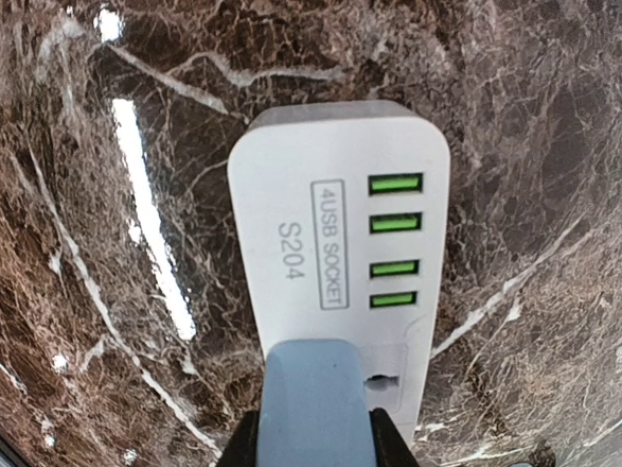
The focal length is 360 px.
- Which one's further back, the point at [358, 370] or the point at [461, 385]?
[A] the point at [461, 385] [B] the point at [358, 370]
- A
- Find the distance between the point at [551, 158] and the camera.
[A] 6.0cm [B] 10.4cm
- B
- Distance between the point at [461, 385] and the point at [539, 133] please
[A] 11.6cm [B] 4.7cm [C] 7.4cm
- A
- is the point at [51, 256] closer than 30cm to the camera
[A] Yes [B] No
- A
